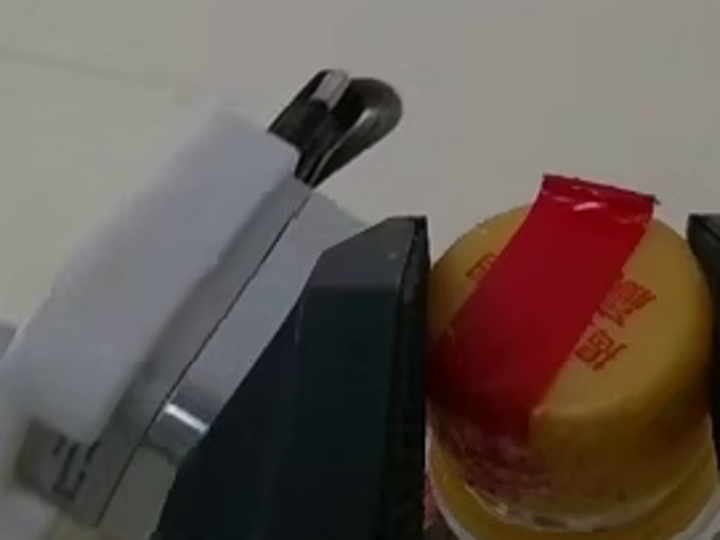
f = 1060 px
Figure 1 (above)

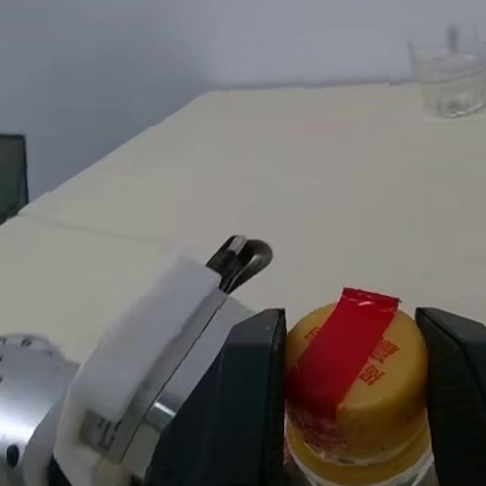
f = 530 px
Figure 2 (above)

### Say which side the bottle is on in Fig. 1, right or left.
right

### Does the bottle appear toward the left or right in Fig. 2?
right

